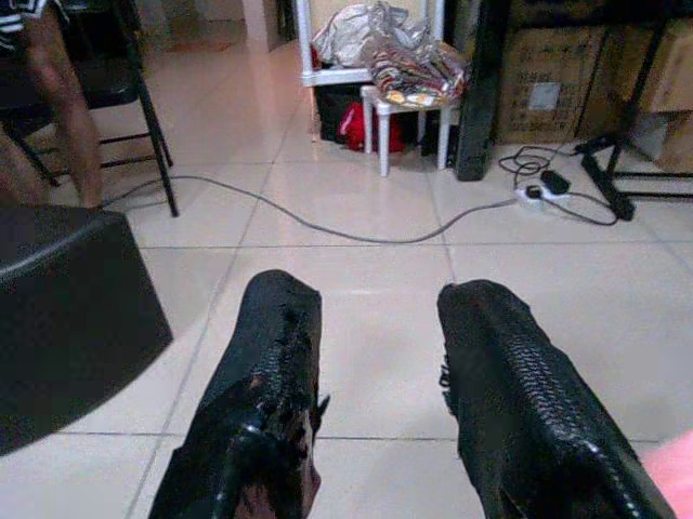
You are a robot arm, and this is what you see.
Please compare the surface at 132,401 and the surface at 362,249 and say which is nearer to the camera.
The surface at 132,401.

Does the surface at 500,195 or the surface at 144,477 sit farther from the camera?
The surface at 500,195.

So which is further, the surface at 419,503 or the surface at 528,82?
The surface at 528,82.

